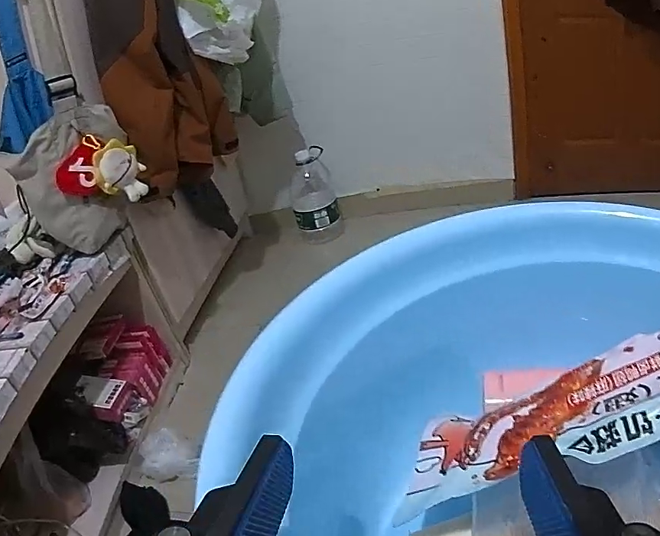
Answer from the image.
1. If you measured from the camera, how much farther would point [228, 264] be than point [300, 520]?
Around 153 cm.
2. i need the depth for the snack packet at [606, 416]
Around 11 cm.
3. How far does point [603, 453] lie from the point of view of this shot?
Around 11 cm.
